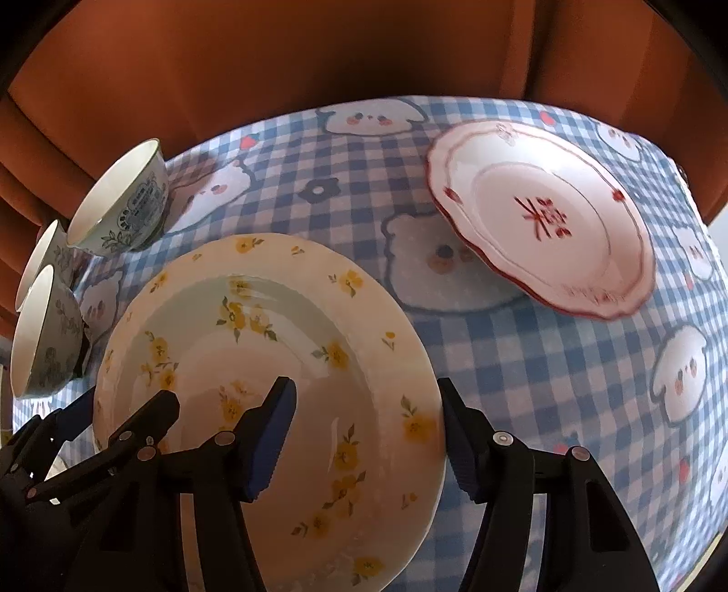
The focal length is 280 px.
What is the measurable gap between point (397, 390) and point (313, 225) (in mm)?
128

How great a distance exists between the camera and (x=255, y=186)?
8.11 inches

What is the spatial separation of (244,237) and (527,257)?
16.0 centimetres

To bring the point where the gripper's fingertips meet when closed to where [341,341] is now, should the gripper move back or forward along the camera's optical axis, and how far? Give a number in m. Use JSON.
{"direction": "back", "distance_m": 0.020}

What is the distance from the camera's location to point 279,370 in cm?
13.0

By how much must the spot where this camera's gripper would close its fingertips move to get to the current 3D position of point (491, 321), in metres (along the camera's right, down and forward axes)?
(0.068, -0.032, 0.011)

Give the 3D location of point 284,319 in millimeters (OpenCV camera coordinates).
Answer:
(-36, 3, 127)

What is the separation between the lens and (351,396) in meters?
0.110

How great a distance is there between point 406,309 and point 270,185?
0.499ft

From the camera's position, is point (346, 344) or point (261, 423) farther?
point (346, 344)

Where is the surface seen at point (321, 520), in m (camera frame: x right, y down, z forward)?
(-0.018, 0.093, 0.099)

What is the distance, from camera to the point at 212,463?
0.198 ft

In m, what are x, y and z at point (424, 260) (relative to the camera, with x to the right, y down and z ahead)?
(0.036, -0.030, 0.159)

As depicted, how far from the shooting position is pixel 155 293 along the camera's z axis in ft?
0.420

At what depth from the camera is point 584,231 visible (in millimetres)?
147

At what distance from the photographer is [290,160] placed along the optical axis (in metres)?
0.215

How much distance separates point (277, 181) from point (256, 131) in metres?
0.103

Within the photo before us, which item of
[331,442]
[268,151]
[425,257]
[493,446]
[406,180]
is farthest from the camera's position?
[268,151]

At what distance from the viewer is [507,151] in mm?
169

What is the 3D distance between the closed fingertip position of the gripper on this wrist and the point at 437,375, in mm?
37

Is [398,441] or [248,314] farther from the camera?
[248,314]

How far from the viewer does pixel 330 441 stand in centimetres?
11.3

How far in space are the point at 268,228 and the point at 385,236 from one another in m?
0.082

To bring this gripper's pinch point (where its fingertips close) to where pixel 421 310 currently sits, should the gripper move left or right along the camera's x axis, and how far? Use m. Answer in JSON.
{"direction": "right", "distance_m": 0.030}

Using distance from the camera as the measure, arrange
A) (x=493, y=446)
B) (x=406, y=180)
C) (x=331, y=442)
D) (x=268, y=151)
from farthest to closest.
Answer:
(x=268, y=151), (x=406, y=180), (x=331, y=442), (x=493, y=446)

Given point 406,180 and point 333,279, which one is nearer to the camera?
point 333,279

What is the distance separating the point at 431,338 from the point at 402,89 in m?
0.265
